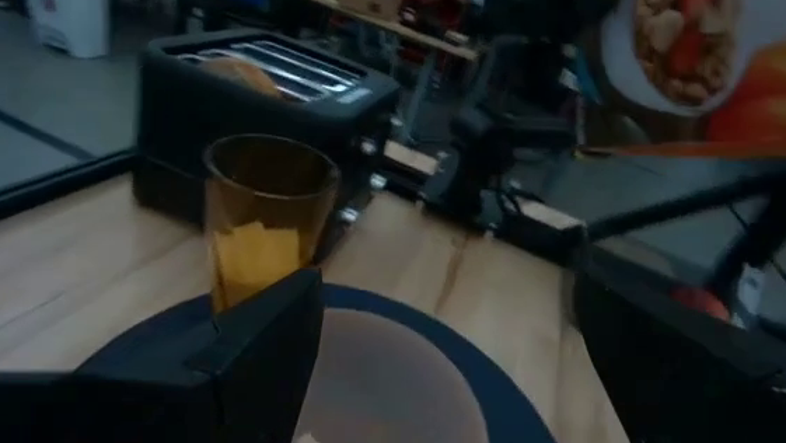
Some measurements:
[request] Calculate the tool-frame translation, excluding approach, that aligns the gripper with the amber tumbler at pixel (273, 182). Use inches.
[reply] left 4.7 inches, down 1.8 inches
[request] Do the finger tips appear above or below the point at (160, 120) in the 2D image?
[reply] below
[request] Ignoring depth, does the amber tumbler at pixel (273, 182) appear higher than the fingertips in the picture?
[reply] yes
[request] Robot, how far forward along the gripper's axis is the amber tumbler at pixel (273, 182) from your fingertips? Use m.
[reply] 0.239 metres
